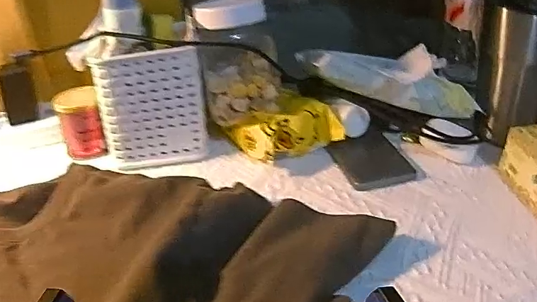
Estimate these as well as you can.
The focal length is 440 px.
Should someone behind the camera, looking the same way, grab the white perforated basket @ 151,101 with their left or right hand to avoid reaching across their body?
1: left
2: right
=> 1: left
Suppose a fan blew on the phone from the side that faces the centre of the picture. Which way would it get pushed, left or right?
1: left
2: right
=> 2: right
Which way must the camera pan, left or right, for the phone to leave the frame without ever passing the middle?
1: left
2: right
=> 1: left
